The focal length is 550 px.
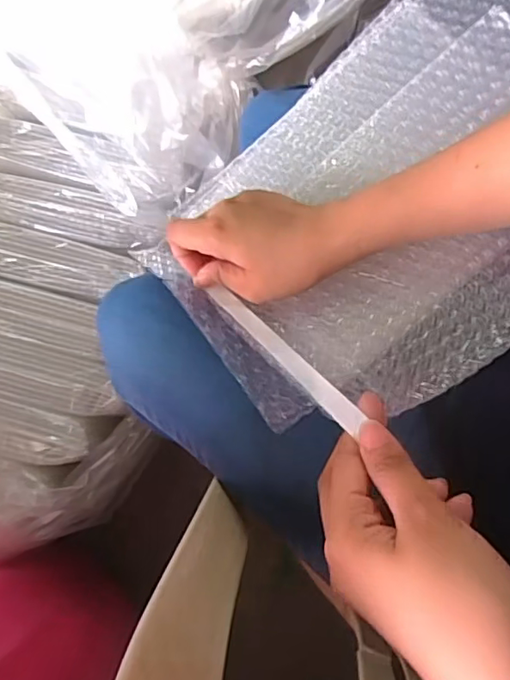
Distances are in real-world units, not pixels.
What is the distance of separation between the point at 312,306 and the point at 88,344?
0.456m

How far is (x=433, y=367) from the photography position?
1.105 feet

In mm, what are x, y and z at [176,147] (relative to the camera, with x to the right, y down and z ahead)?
(-92, -226, 645)

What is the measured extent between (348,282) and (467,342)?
88 mm

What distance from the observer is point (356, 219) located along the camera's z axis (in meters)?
0.332

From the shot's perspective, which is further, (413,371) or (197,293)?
(197,293)

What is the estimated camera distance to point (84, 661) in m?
0.609

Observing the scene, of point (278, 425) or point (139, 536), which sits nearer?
point (278, 425)

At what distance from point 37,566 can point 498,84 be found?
0.716 metres

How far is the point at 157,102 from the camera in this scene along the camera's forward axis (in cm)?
59.1

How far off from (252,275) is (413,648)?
9.07 inches

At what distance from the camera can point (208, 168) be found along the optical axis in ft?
2.290

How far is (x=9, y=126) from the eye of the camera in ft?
2.590

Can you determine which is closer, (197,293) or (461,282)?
(461,282)

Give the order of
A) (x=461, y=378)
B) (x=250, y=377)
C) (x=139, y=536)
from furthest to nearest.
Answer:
(x=139, y=536) > (x=250, y=377) > (x=461, y=378)

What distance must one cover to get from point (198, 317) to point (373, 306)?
0.394 ft

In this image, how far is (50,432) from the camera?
73.0 centimetres

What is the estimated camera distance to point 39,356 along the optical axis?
0.750 metres

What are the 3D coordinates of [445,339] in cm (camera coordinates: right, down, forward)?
(12.1, 0.0, 34.6)

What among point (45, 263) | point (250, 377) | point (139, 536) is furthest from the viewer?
point (139, 536)

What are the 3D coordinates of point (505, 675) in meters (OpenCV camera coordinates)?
(0.080, 0.107, 0.179)

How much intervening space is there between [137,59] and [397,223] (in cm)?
76.2

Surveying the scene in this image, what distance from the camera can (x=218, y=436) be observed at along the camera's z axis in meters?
0.379
